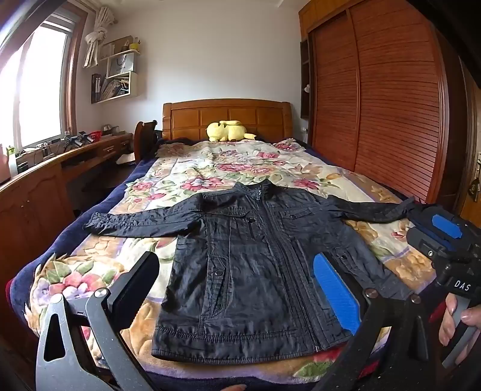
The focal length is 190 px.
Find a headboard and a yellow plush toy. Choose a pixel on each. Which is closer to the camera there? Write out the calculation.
Headboard: at (264, 118), depth ≈ 183.9 cm
Yellow plush toy: at (222, 130), depth ≈ 162.6 cm
Compare the depths: 162.6 < 183.9
Closer to the camera: yellow plush toy
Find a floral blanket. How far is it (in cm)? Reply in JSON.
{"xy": [184, 170], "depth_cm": 107.2}
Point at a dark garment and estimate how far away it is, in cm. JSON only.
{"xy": [244, 296], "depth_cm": 30.0}
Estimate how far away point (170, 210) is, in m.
0.593
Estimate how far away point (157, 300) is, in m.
0.295
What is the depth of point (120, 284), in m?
0.071
